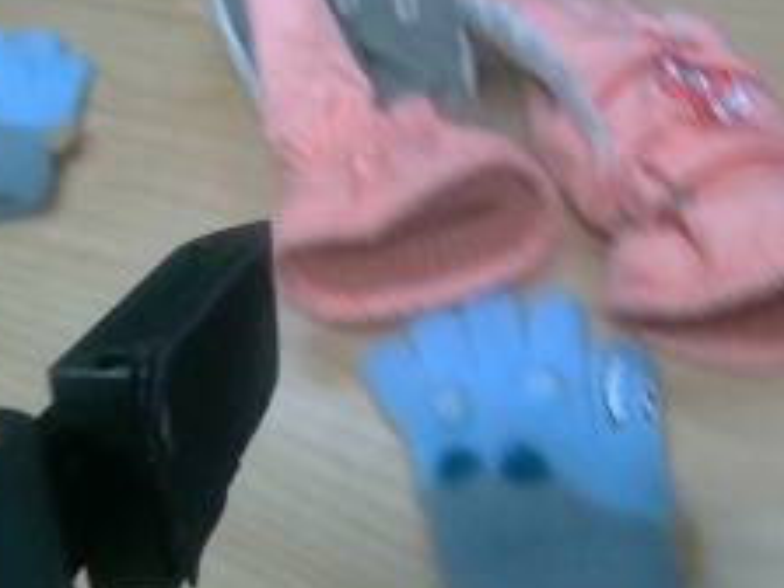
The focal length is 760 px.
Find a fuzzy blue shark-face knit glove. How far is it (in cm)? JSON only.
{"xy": [519, 404], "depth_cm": 22.9}
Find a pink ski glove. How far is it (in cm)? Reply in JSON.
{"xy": [691, 173], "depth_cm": 23.8}
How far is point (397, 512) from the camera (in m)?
0.219
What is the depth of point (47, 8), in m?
0.405
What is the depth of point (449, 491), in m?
0.211
